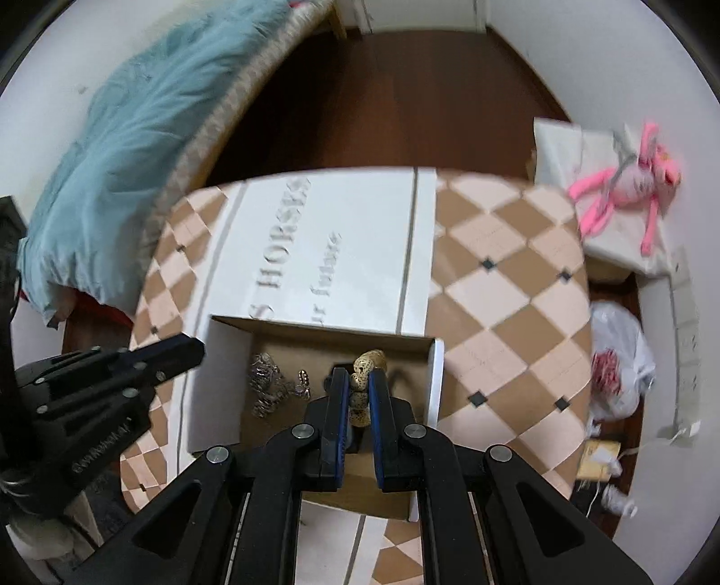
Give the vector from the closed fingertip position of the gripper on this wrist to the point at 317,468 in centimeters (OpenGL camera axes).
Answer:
(-1.3, -0.9, 6.1)

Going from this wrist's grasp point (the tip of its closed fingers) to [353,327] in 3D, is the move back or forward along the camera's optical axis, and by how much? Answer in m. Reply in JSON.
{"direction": "forward", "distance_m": 0.117}

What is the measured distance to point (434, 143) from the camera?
846mm

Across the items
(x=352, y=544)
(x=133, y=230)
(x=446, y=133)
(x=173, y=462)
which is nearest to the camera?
(x=352, y=544)

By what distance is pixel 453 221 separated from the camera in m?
0.25

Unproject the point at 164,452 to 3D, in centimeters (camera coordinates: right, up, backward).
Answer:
(-24.3, -18.4, -25.0)

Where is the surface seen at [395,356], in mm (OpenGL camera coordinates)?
(31, -41, -226)

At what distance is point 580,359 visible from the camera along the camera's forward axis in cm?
18.9

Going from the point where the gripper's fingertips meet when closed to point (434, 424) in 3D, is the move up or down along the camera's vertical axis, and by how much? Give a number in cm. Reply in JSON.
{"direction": "down", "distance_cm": 3.1}

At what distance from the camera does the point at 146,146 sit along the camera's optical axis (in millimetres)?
318

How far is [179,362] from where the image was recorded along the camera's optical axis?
0.14 metres

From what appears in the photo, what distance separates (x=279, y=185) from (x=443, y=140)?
80.3 cm

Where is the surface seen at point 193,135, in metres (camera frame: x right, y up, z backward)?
(-0.344, 0.358, -0.424)

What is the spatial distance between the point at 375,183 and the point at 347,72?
139.9 cm

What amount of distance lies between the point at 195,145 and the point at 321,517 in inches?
25.82

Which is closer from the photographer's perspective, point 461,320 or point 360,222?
point 461,320

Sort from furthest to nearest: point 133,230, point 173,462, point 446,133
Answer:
point 446,133
point 133,230
point 173,462

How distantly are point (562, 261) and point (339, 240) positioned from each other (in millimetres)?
228

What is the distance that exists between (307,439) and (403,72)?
1560 mm

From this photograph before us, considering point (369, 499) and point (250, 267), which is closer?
point (369, 499)

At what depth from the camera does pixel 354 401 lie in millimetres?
126

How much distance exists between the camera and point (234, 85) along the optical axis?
0.49 m

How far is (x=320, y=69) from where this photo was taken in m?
1.17

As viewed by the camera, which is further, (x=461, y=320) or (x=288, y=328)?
(x=461, y=320)

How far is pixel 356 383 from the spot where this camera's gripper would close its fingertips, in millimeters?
3

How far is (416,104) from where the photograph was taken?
923mm

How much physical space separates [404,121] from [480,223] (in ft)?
3.02
